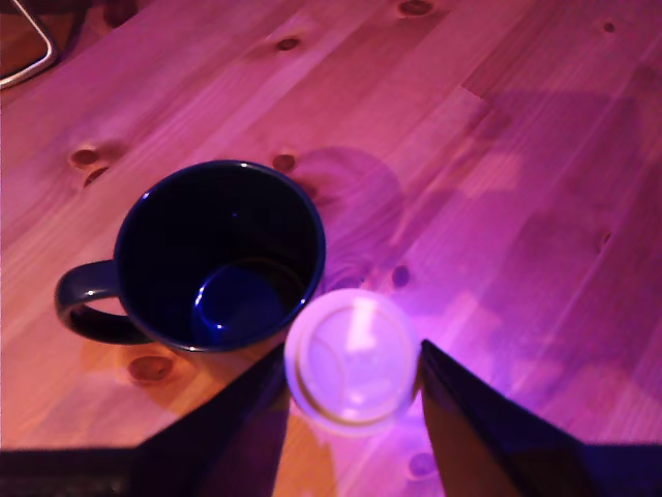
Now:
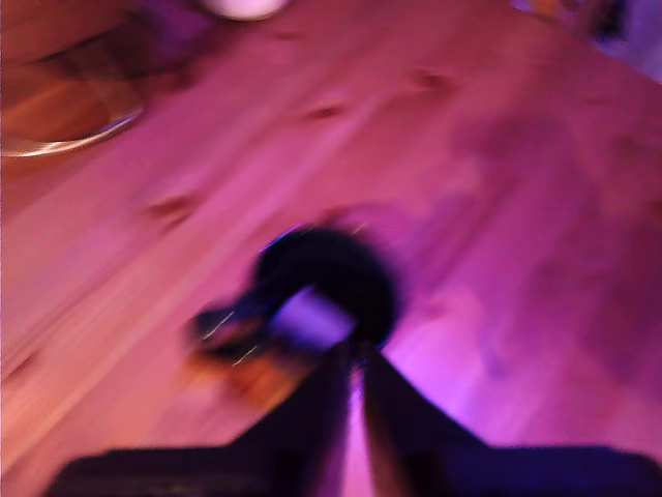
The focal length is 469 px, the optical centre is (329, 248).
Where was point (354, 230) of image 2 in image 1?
[307, 180]
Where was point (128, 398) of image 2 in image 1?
[27, 375]
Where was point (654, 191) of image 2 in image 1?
out of view
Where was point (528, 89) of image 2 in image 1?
[532, 14]
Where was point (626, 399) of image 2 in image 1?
[629, 387]
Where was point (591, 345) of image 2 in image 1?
[589, 320]
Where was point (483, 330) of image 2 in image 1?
[456, 301]
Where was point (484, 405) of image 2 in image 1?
hidden
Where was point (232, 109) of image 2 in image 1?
[174, 40]
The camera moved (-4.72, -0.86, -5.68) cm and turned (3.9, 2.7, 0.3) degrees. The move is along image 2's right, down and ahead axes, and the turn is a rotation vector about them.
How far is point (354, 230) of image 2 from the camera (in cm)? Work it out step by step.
Same point in image 1: (307, 180)
Lens distortion: small
Without the rotation = (307, 180) rotated by (-3.9, -2.7, -0.3) degrees = (285, 212)
Parallax in x = 285 - 354 = -69 px
Pixels from centre = 285 - 329 = -44 px
Depth = (focal length * move right - pixels from centre * move ahead) / parallax = (469 * (-4.72) - (-44) * (-5.68)) / (-69) = (-2213.68 - 249.92) / (-69) = -2463.6 / (-69) = 35.7 cm
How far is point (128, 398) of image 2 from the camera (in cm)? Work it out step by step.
Same point in image 1: (27, 375)
Lens distortion: small
Without the rotation = (27, 375) rotated by (-3.9, -2.7, -0.3) degrees = (-12, 417)
Parallax in x = -12 - 128 = -140 px
Pixels from centre = -12 - 329 = -341 px
Depth = (focal length * move right - pixels from centre * move ahead) / parallax = (469 * (-4.72) - (-341) * (-5.68)) / (-140) = (-2213.68 - 1936.88) / (-140) = -4150.56 / (-140) = 29.6 cm
